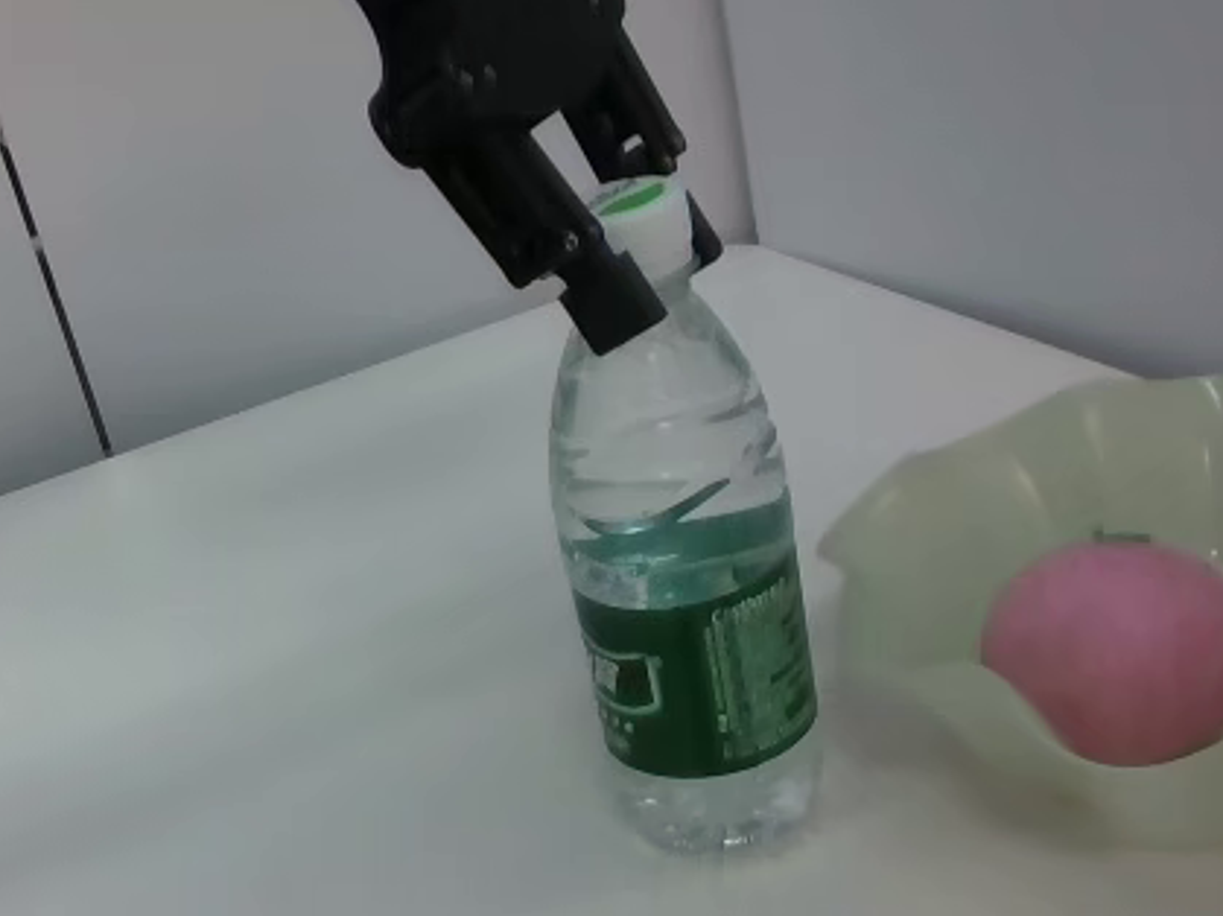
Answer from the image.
### Could a hand that only just wraps around the white cap seen at (643, 217) manage to wrap around the bottle seen at (669, 497)?
No.

### With the bottle seen at (669, 497) in the right hand and the white cap seen at (643, 217) in the left, each pinched across its width, which hand has the smaller gap between its fingers, left arm or right arm?
Left arm.

